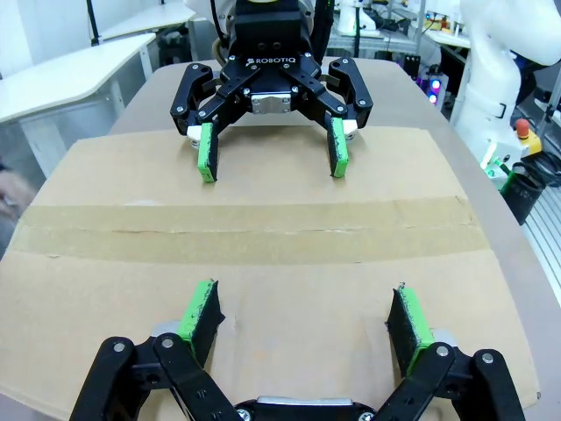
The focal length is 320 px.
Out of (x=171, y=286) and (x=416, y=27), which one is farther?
(x=416, y=27)

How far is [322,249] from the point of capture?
18.0 cm

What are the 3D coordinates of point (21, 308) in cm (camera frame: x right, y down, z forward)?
(-15.9, 5.7, 14.2)

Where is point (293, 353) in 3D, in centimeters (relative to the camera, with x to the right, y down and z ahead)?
(0.6, 6.2, 13.4)

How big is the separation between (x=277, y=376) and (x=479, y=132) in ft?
2.044

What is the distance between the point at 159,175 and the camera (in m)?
0.231

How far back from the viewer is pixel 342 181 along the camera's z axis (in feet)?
0.725

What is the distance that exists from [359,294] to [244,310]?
0.059 m

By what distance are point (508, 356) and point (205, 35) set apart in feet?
8.884

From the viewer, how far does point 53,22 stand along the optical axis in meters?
1.163

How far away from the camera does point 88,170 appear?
240mm

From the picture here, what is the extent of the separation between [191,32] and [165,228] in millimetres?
2506

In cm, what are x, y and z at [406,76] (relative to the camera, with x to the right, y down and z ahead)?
(27.9, -30.7, 62.4)

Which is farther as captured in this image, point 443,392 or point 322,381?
point 322,381

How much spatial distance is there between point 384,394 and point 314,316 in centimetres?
5.1

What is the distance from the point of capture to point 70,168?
243mm

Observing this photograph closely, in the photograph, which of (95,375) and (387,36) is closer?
(95,375)

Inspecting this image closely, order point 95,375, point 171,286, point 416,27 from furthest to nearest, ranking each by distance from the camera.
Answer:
point 416,27 > point 171,286 > point 95,375

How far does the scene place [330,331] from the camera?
141 millimetres

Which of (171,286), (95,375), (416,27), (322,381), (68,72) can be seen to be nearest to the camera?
(95,375)

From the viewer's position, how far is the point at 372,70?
0.643m

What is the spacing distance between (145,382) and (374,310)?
0.365 ft

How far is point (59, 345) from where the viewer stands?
0.425ft
